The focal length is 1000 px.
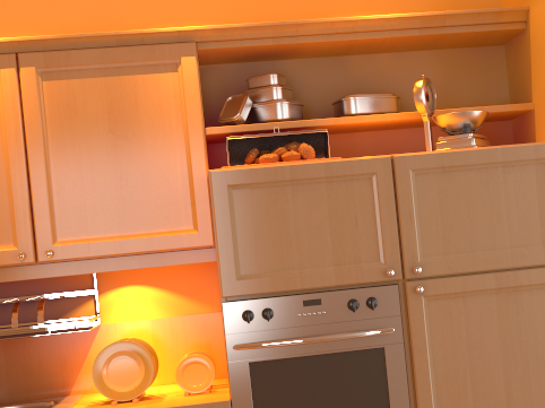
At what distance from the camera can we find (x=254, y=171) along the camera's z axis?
3.27 m

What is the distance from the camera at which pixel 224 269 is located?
324cm

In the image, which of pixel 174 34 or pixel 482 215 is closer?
pixel 482 215

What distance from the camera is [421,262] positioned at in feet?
10.7

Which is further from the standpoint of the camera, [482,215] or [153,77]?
[153,77]

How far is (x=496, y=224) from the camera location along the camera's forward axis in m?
3.30

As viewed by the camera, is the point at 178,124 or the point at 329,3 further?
the point at 329,3

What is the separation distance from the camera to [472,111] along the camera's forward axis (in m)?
3.36

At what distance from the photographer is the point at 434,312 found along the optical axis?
3.28 metres

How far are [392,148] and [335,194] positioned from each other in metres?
0.69

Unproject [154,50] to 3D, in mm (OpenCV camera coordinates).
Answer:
(-402, -528, 3540)

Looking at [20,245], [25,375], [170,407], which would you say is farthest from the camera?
[25,375]

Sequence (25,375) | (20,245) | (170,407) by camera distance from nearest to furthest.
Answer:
(170,407) → (20,245) → (25,375)

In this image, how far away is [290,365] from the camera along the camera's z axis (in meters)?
3.24

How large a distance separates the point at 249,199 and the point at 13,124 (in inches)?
34.0

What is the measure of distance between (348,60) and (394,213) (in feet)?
2.84

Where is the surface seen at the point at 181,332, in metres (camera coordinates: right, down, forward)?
(-0.34, 0.49, 3.82)

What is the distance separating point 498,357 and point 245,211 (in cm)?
97

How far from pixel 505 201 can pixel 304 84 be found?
99cm

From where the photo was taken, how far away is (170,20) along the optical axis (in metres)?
3.88

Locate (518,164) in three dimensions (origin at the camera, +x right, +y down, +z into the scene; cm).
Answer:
(83, -13, 331)

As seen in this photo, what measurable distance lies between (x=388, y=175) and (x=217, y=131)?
0.66m

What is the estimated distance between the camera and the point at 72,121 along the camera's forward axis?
11.6 feet
